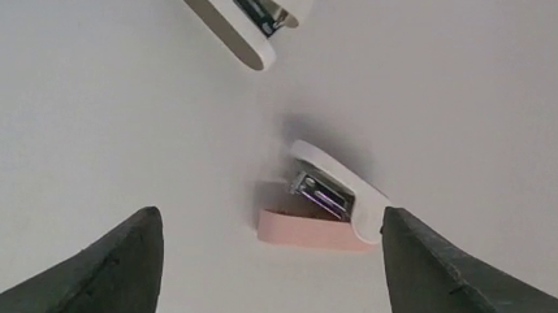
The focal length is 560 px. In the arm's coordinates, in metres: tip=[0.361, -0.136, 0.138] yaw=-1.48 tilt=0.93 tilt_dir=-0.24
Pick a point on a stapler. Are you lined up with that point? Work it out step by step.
Stapler: pixel (327, 217)
Where the gripper would land if lowered vertically: (168, 188)
Error right in the image ≈ 0.077 m
Error up in the image ≈ -0.017 m
Image right, in the arm's axes = (cos(yaw), sin(yaw)) = (cos(-1.48), sin(-1.48)) = (0.091, -0.996)
Image up, in the arm's axes = (-sin(yaw), cos(yaw)) = (0.996, 0.091)
Move = error right × image right + error up × image up = 0.077 × (0.091, -0.996) + (-0.017) × (0.996, 0.091) = (-0.010, -0.078) m
New position = tip + move = (0.361, -0.136) + (-0.010, -0.078) = (0.351, -0.214) m
Length of the move = √((-0.010)² + (-0.078)²) = 0.079 m
Lined up (within 0.02 m)? 0.079 ≥ 0.02, so no
